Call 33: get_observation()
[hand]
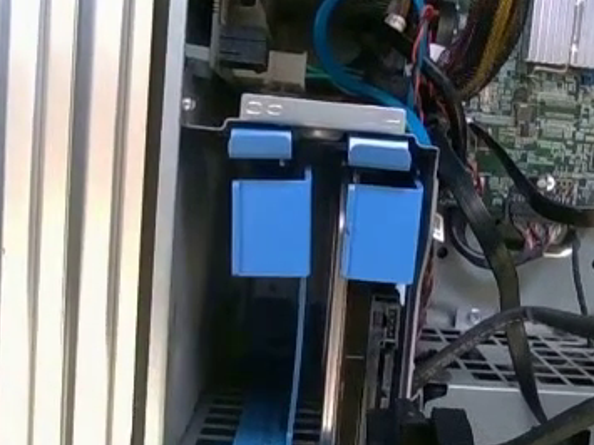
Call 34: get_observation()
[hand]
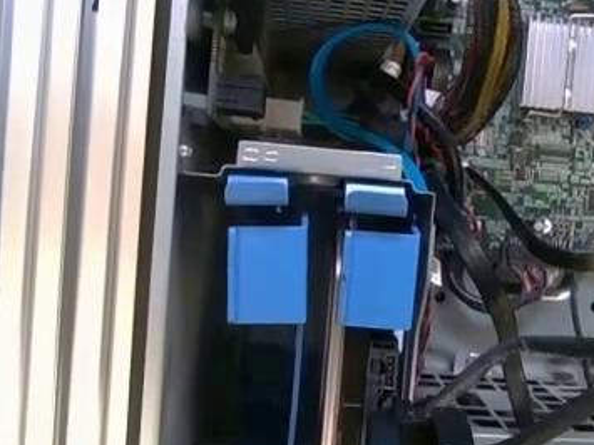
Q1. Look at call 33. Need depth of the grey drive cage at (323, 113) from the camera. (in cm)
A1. 17.6

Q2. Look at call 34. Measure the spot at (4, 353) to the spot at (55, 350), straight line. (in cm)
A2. 2.5

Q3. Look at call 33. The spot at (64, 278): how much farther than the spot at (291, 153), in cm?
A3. 16.3

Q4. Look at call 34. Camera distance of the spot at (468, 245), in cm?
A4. 21.0

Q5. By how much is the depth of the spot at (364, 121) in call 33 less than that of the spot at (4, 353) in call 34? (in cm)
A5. 16.5

